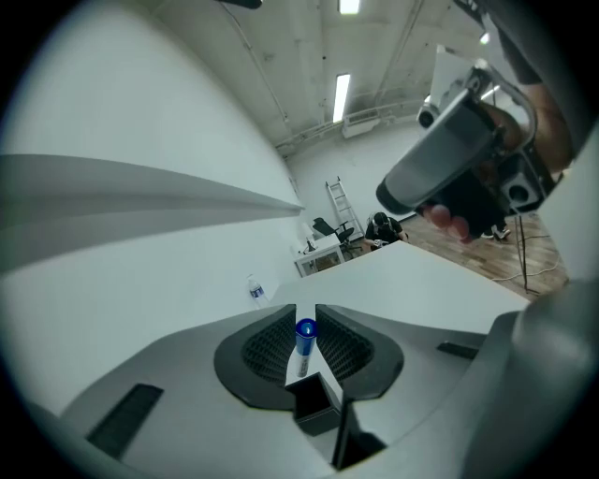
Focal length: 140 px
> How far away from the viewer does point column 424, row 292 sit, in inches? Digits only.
15
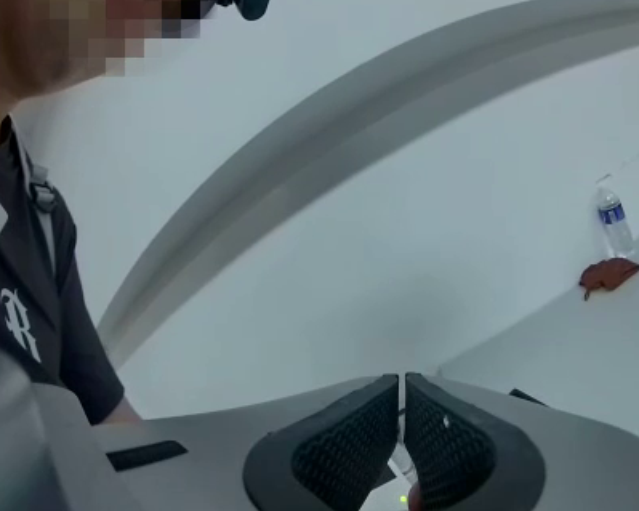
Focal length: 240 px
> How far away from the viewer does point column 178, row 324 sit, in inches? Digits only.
32
